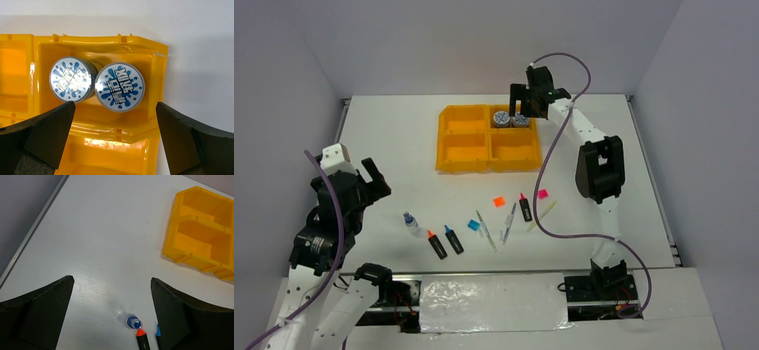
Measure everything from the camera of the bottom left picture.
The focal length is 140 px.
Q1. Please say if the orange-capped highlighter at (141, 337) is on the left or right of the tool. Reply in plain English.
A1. Horizontally, the orange-capped highlighter at (141, 337) is offset from the gripper to the right.

